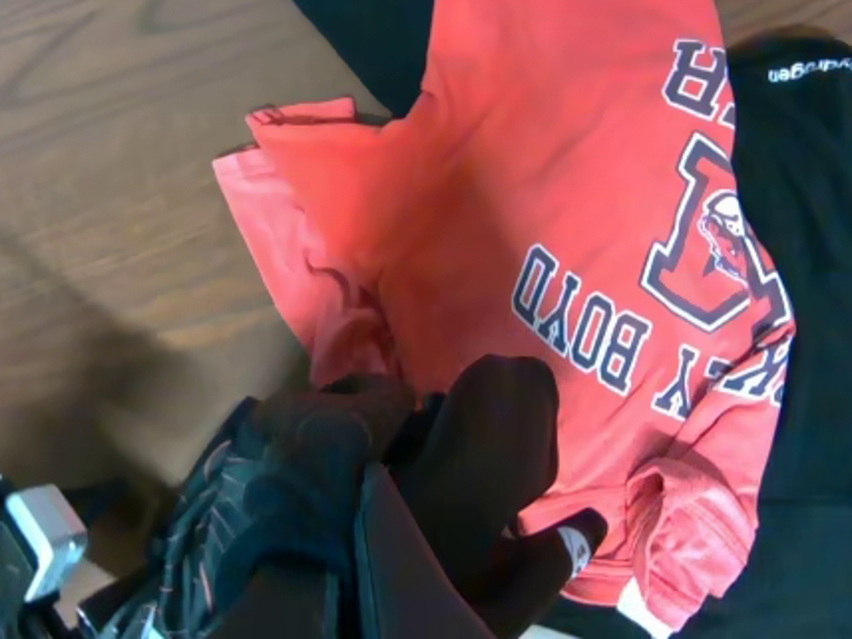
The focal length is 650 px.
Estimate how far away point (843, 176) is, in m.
0.38
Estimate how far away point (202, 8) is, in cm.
49.2
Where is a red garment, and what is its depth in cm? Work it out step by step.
Location: (514, 223)
Endpoints: (304, 340), (748, 229)
Span in the image = √((748 - 304)² + (340 - 229)²) = 458 px
Real span ≈ 28.2 cm
Distance from the camera = focal length × real span / span in the image = 650 × 28.2 / 458 = 40.0 cm
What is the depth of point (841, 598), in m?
0.35
